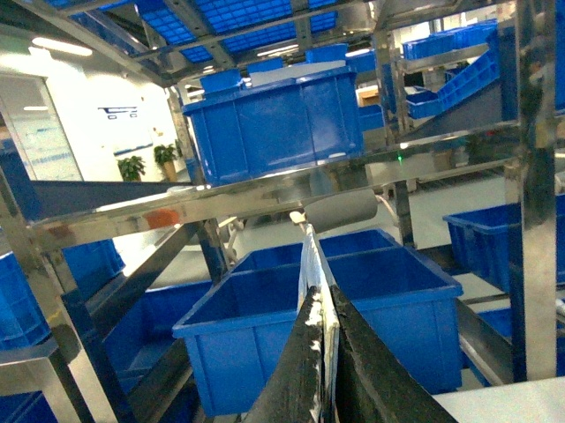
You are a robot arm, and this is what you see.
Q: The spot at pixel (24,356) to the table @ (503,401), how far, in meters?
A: Around 0.695 m
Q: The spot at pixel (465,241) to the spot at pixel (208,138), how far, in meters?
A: Around 0.803 m
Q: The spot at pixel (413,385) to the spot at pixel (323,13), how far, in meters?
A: Around 0.925 m
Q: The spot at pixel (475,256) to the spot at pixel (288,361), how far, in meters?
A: Around 1.088 m
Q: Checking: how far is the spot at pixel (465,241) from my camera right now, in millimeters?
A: Around 1066 mm
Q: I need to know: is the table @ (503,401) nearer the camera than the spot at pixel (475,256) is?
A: Yep
